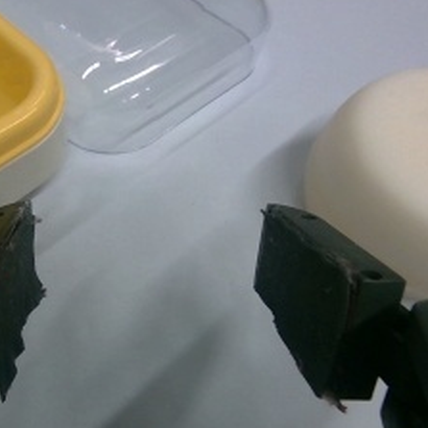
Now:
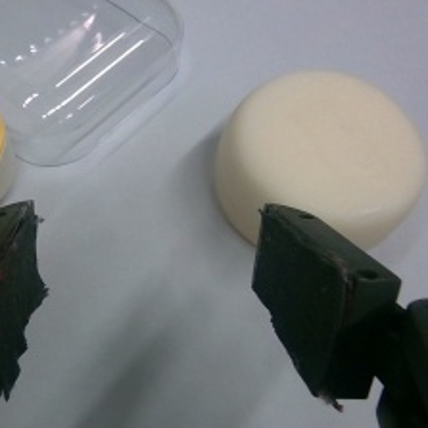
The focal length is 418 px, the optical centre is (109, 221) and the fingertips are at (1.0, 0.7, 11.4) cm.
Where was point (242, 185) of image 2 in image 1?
[356, 188]
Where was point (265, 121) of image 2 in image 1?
[386, 117]
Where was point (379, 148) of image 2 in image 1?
out of view
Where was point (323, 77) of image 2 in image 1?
out of view
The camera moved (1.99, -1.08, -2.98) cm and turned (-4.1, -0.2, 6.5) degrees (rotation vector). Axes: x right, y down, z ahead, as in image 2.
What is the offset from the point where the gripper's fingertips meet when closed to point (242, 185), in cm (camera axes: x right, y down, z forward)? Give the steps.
In image 1: (356, 188)
Lens distortion: small
Without the rotation = (356, 188) rotated by (4.1, 0.2, -6.5) degrees = (354, 129)
Shift in x = 354 - 242 = 112 px
Pixels from centre = 354 - 109 = 245 px
Depth = (focal length · move right - pixels from centre · move ahead) / shift = (418 · 1.99 - 245 · (-2.98)) / 112 = (831.82 - (-730.1)) / 112 = 1561.92 / 112 = 13.9 cm
Right of the camera = (x - centre x) · depth / focal length = (242 - 109) · 13.9 / 418 = 4.4 cm
Down from the camera = (y - centre y) · depth / focal length = (185 - 221) · 13.9 / 418 = -1.2 cm
Offset = (right, down, depth) - fingertips = (4.4, -1.2, 13.9) - (1.0, 0.7, 11.4) = (3.4, -1.9, 2.5) cm
Would closing now pinch that exact spot? no
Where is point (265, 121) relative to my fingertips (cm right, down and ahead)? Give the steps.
In image 1: (386, 117)
Lens distortion: small
Without the rotation = (386, 117) rotated by (4.1, 0.2, -6.5) degrees = (379, 52)
Shift in x = 379 - 265 = 114 px
Pixels from centre = 379 - 109 = 270 px
Depth = (focal length · move right - pixels from centre · move ahead) / shift = (418 · 1.99 - 270 · (-2.98)) / 114 = (831.82 - (-804.6)) / 114 = 1636.42 / 114 = 14.4 cm
Right of the camera = (x - centre x) · depth / focal length = (265 - 109) · 14.4 / 418 = 5.4 cm
Down from the camera = (y - centre y) · depth / focal length = (121 - 221) · 14.4 / 418 = -3.4 cm
Offset = (right, down, depth) - fingertips = (5.4, -3.4, 14.4) - (1.0, 0.7, 11.4) = (4.4, -4.1, 3.0) cm
Would closing now pinch that exact spot? no
